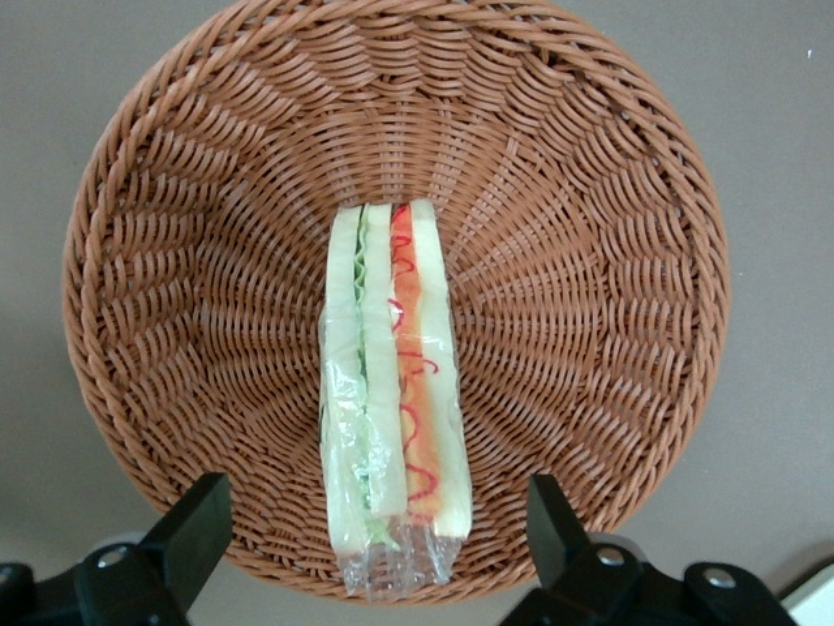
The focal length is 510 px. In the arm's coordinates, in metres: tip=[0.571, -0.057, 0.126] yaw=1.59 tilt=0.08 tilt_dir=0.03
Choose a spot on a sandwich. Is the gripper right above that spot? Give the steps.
Sandwich: at (388, 398)
Going straight down, the gripper lands at: (383, 475)
Error right in the picture ≈ 0.001 m
Error up in the picture ≈ 0.018 m
Picture right, in the arm's axes = (cos(yaw), sin(yaw)) = (cos(1.59), sin(1.59)) = (-0.019, 1.000)
Picture up, in the arm's axes = (-sin(yaw), cos(yaw)) = (-1.000, -0.019)
Move = error right × picture right + error up × picture up = 0.001 × (-0.019, 1.000) + 0.018 × (-1.000, -0.019) = (-0.018, 0.001) m
New position = tip + move = (0.571, -0.057) + (-0.018, 0.001) = (0.553, -0.056) m
Length of the move = √((-0.018)² + 0.001²) = 0.018 m
Lined up (within 0.02 m)? 0.018 < 0.02, so yes
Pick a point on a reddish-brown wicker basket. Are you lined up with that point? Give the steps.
Reddish-brown wicker basket: at (587, 249)
Going straight down, the gripper lands at: (383, 475)
Error right in the picture ≈ 0.099 m
Error up in the picture ≈ 0.061 m
Picture right, in the arm's axes = (cos(yaw), sin(yaw)) = (cos(1.59), sin(1.59)) = (-0.019, 1.000)
Picture up, in the arm's axes = (-sin(yaw), cos(yaw)) = (-1.000, -0.019)
Move = error right × picture right + error up × picture up = 0.099 × (-0.019, 1.000) + 0.061 × (-1.000, -0.019) = (-0.063, 0.098) m
New position = tip + move = (0.571, -0.057) + (-0.063, 0.098) = (0.508, 0.041) m
Length of the move = √((-0.063)² + 0.098²) = 0.117 m
Lined up (within 0.02 m)? 0.117 ≥ 0.02, so no
